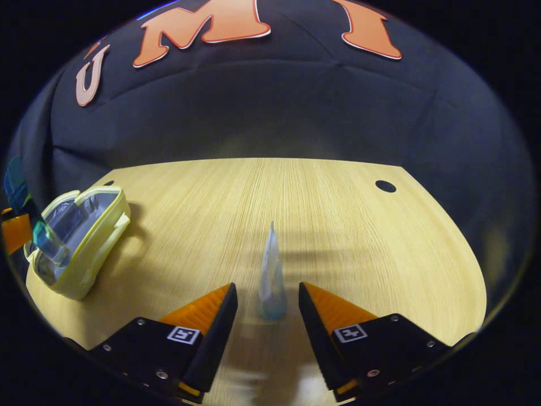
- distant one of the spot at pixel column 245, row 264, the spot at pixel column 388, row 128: spot at pixel column 388, row 128
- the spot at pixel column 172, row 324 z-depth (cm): 7.2
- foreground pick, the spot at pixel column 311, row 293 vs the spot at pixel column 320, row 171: spot at pixel column 311, row 293
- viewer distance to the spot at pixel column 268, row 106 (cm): 38.2
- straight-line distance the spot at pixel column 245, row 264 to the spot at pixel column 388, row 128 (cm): 50.4
